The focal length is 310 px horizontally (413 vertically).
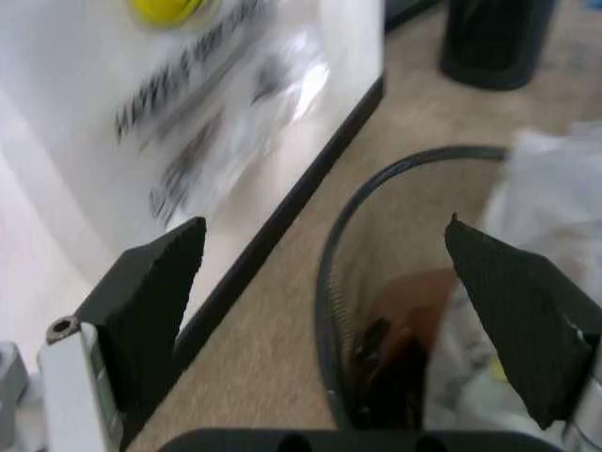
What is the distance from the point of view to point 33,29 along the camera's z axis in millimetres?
177

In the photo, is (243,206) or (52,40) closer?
(52,40)

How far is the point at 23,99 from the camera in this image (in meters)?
0.18

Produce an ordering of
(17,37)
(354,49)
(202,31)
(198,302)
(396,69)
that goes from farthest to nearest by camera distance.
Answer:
(396,69), (354,49), (198,302), (202,31), (17,37)

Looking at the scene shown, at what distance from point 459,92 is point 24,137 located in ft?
2.77

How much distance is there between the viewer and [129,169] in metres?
0.24

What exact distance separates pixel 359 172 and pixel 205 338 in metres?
0.39

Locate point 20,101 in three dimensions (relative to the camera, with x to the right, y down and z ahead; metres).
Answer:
(-0.160, -0.055, 0.176)

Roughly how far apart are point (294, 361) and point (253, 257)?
14.7 cm

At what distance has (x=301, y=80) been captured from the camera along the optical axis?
42.7 centimetres

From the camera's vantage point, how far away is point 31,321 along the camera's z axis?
0.956 ft

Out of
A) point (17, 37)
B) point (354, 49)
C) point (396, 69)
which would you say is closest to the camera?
point (17, 37)

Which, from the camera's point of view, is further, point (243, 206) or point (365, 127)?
point (365, 127)

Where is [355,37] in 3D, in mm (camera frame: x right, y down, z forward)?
(113, -279, 597)

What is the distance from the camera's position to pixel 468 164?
0.25 m

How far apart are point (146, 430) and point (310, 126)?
0.45 meters

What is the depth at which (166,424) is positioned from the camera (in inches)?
17.10

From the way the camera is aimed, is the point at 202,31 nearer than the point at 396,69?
Yes

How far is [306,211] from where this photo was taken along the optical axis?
0.60 metres

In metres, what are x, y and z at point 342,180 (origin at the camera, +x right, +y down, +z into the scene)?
(0.094, -0.073, 0.634)

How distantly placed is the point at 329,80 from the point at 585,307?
53.9 centimetres

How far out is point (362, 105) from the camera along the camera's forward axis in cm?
69.7

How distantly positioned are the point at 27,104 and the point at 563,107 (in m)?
0.92
